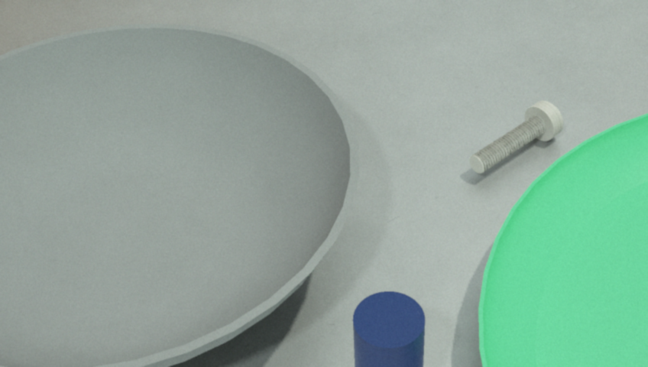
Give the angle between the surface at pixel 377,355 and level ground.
90 degrees
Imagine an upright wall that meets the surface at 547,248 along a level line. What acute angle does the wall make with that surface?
64 degrees
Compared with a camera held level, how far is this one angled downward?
43 degrees
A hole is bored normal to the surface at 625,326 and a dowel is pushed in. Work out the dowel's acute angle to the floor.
90 degrees
